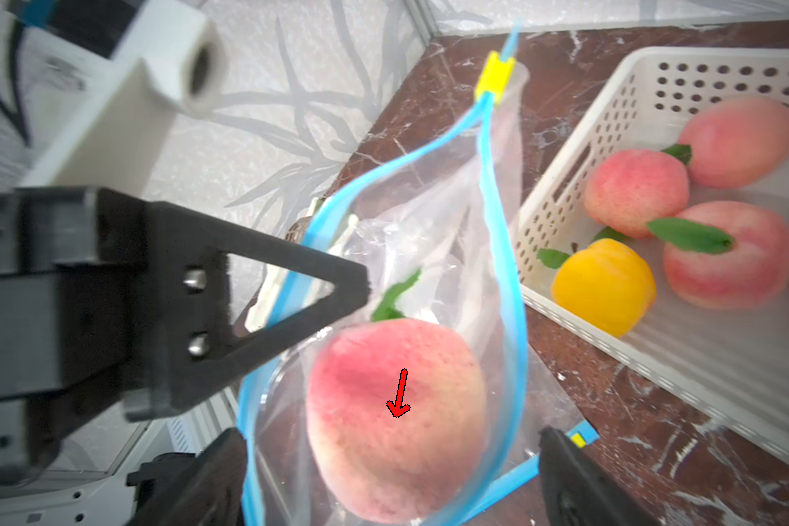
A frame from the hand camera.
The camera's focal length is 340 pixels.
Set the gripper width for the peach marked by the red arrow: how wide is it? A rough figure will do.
approx. 7 centimetres
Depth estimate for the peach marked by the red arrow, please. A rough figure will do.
approx. 12 centimetres
